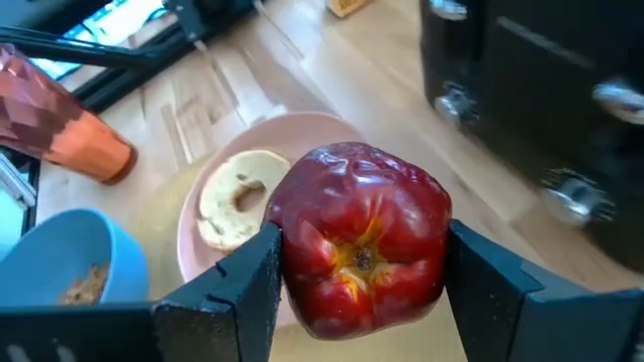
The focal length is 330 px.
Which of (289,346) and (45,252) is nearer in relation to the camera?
(289,346)

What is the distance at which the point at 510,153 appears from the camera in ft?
0.770

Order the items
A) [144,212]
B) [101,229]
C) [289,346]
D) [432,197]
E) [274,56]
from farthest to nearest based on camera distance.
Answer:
[274,56] → [144,212] → [101,229] → [289,346] → [432,197]

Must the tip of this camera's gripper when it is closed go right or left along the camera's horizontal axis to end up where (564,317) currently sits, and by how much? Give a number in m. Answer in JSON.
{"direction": "right", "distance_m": 0.028}

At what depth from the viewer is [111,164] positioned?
0.393 m

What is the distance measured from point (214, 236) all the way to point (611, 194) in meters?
0.274

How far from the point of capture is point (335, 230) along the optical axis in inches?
3.45

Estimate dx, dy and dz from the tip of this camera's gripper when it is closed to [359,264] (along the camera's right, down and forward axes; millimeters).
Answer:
(-2, 4, -20)

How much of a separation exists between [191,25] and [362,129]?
1.137 ft

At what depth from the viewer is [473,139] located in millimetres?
280

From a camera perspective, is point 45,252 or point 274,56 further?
point 274,56

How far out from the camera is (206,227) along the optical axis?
28.9 centimetres

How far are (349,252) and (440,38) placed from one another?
0.199m

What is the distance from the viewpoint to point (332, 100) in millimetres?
357

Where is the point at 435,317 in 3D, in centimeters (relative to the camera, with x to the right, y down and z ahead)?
(7.3, 9.3, 22.3)

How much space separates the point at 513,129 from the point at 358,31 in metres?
0.249

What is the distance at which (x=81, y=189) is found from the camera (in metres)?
0.431

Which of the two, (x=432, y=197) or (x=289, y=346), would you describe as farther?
(x=289, y=346)

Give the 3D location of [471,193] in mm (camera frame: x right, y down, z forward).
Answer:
(113, 9, 258)

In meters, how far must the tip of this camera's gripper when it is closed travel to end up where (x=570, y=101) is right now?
0.135

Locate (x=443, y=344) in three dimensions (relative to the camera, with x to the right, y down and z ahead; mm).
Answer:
(75, 107, 214)

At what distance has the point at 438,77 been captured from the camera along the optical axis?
263 millimetres

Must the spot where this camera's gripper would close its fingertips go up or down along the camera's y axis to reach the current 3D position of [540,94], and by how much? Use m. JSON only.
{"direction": "up", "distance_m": 0.066}

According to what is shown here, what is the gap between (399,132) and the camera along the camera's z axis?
308 millimetres

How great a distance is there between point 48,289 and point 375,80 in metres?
0.385

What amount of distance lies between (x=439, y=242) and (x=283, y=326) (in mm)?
201

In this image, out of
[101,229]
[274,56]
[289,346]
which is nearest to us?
[289,346]
